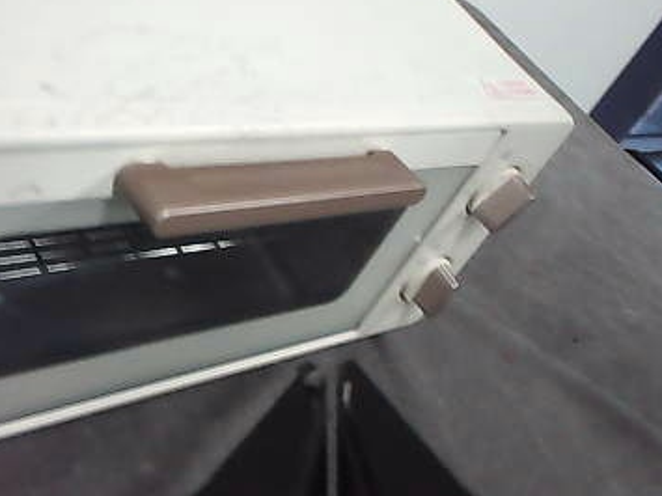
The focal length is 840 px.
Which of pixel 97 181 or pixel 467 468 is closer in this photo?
pixel 97 181

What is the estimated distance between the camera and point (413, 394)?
0.558 meters

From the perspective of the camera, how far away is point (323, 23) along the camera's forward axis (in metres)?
0.394

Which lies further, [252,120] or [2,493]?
[2,493]

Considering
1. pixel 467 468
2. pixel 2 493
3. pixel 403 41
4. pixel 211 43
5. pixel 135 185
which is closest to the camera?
pixel 135 185

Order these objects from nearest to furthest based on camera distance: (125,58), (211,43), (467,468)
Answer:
1. (125,58)
2. (211,43)
3. (467,468)

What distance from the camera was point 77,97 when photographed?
27.0cm

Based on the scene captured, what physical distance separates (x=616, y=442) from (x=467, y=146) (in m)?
0.319

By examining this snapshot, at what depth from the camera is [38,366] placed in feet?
1.171

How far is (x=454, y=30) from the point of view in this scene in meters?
0.468

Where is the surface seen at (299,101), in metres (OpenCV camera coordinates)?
(-0.013, -0.058, 0.334)

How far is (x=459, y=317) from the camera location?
2.104 ft

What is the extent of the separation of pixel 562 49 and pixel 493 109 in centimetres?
116.9

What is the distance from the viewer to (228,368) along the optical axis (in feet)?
1.531

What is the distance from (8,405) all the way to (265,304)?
0.131m

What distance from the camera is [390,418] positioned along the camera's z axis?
0.103 metres

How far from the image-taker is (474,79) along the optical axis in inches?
17.13

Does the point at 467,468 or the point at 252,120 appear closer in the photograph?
the point at 252,120

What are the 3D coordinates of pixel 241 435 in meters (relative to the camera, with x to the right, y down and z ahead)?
(-0.049, 0.101, 0.469)

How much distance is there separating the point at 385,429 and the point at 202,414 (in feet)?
1.249

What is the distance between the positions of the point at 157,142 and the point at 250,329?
185 mm

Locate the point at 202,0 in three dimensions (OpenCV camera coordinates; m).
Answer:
(-0.055, -0.105, 0.354)

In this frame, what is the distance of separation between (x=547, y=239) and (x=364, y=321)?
12.99 inches
